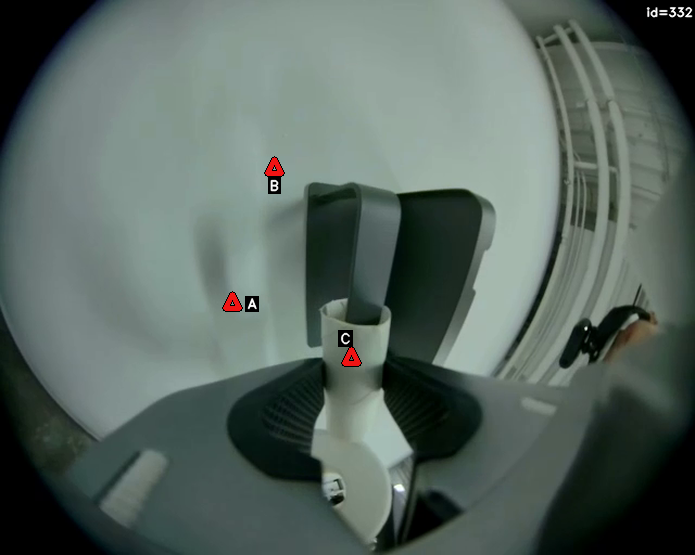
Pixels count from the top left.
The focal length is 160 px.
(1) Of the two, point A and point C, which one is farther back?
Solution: point A
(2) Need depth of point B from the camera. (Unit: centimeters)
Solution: approximately 9.9 cm
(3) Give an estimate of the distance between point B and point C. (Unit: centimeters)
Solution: approximately 13.5 cm
